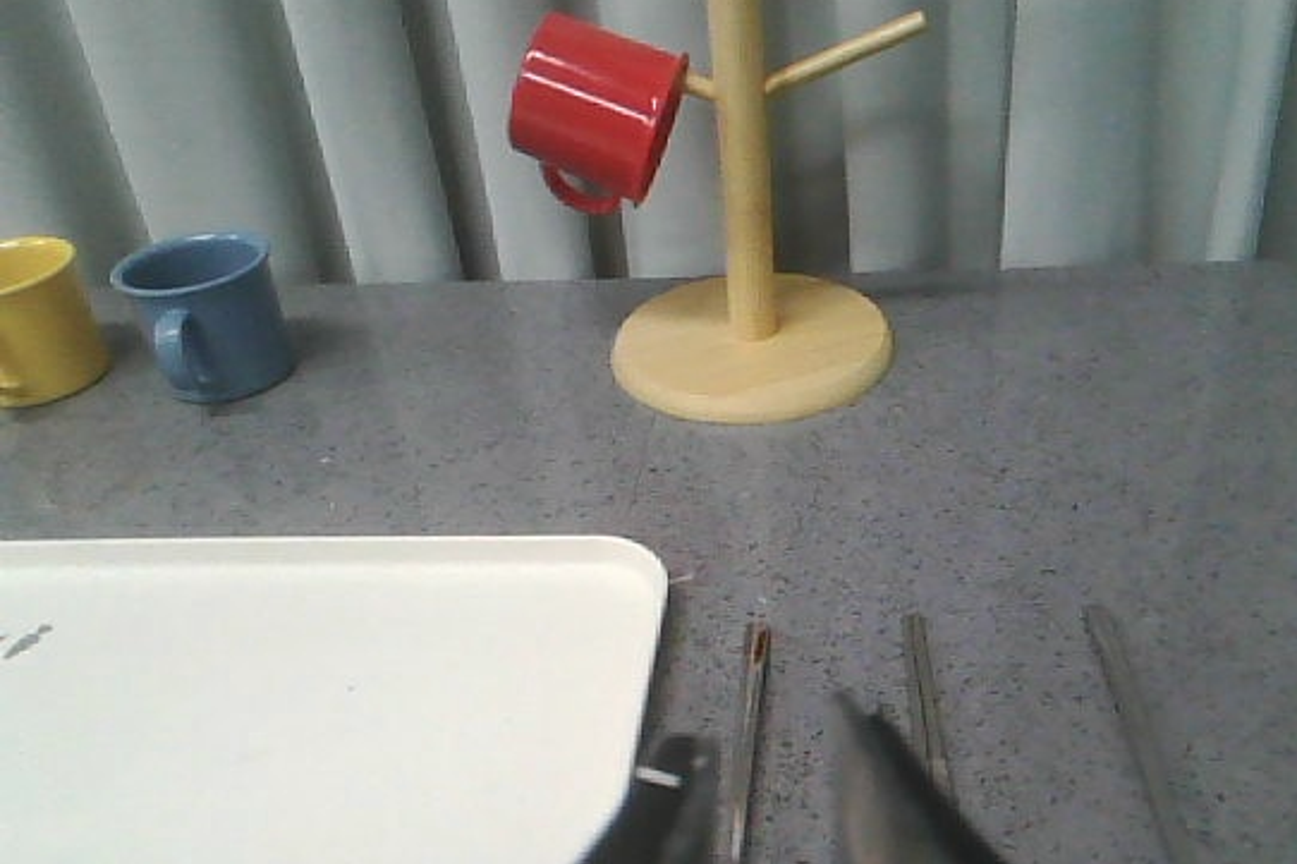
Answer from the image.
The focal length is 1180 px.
- Sorting detections by x ascending, would the blue mug located at x=199, y=288 come before or after an object sitting exactly at the image centre?
- Before.
- Would a right-to-left scan of this photo reach the yellow mug located at x=56, y=355 before the wooden mug tree?
- No.
- Is it wrong to say the blue mug located at x=199, y=288 isn't to the right of the wooden mug tree?
- No.
- Which side of the red mug located at x=599, y=92, left or right from the camera's view, is farther from the yellow mug located at x=56, y=355 for a hand to reach in?
- Right.
